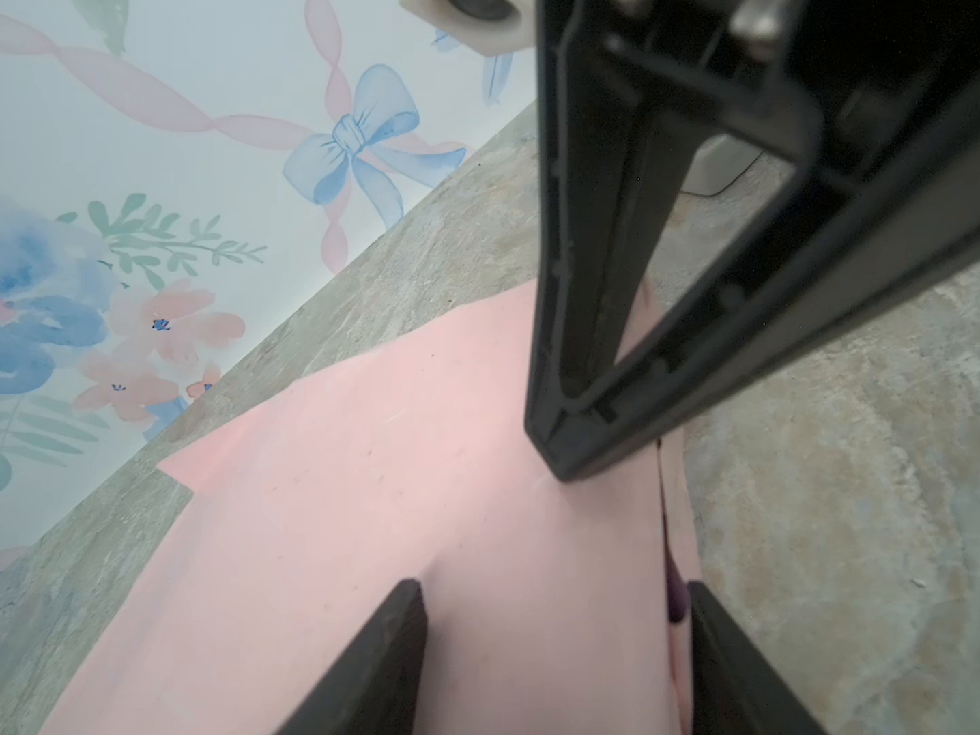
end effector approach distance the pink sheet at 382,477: 3.2 centimetres.
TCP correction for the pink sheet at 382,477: 4.7 centimetres to the left / 0.1 centimetres up.
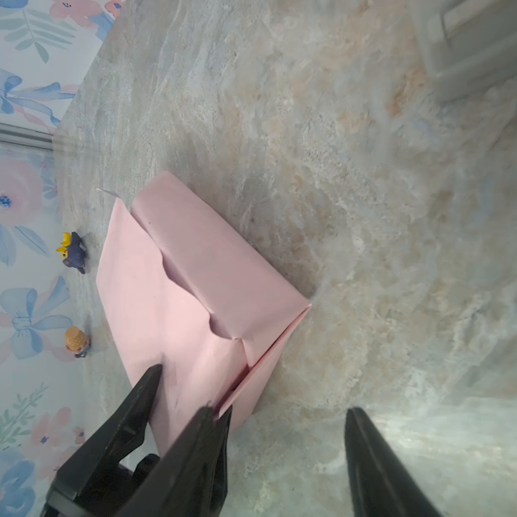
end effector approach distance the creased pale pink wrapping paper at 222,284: 9.6 centimetres.
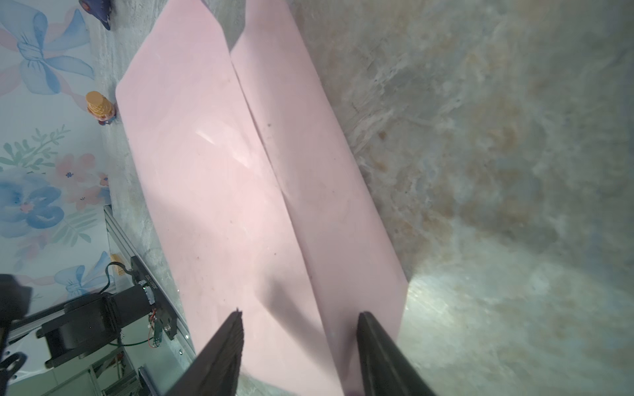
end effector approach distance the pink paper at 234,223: 3.0 centimetres.
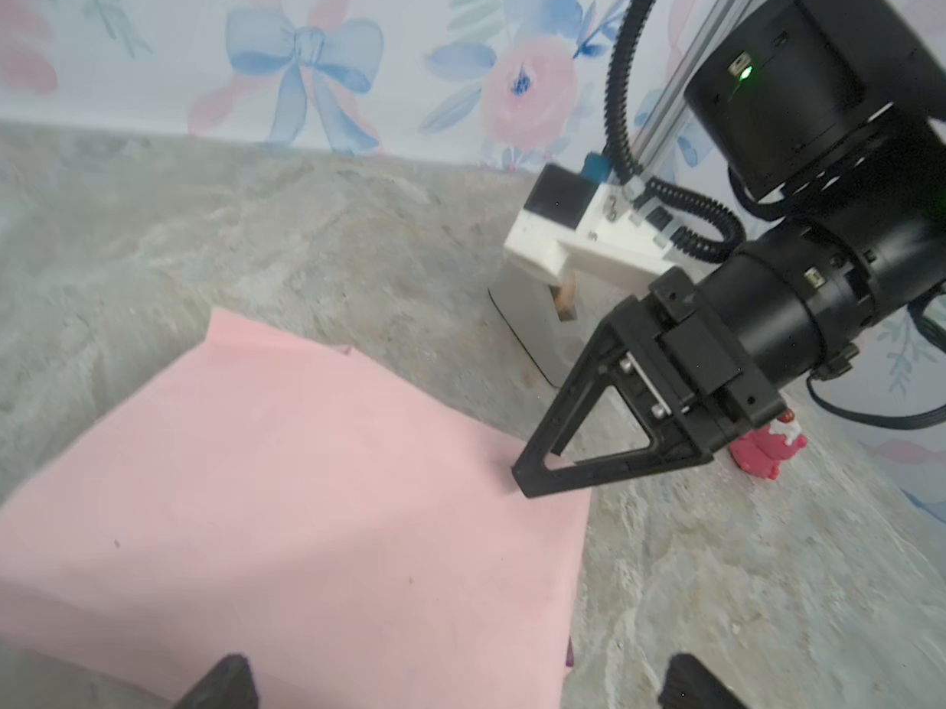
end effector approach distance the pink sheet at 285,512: 9.4 centimetres.
